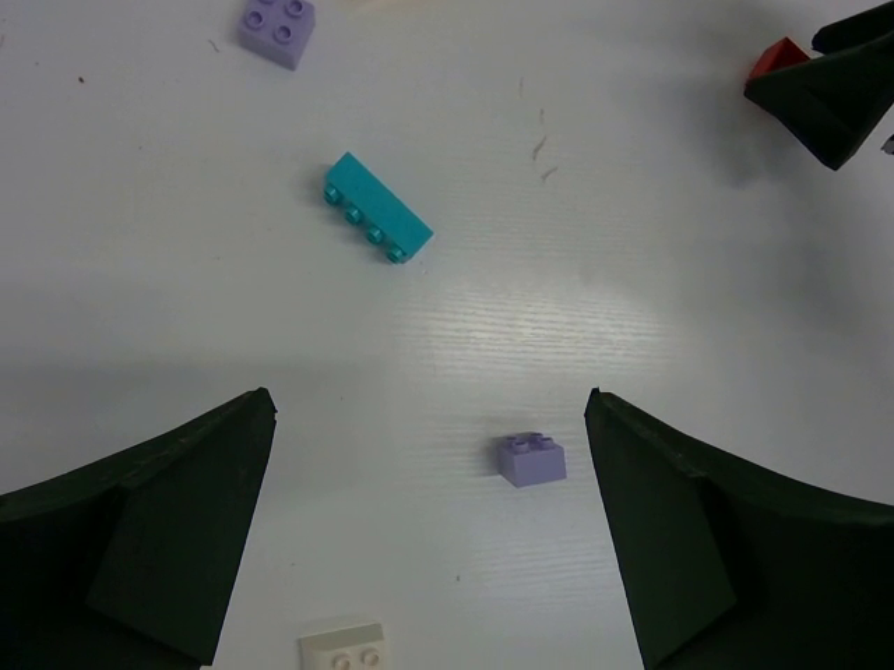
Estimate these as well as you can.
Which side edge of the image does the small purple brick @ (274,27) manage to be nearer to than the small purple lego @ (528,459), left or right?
left
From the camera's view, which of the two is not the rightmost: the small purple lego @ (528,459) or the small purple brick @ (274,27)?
the small purple brick
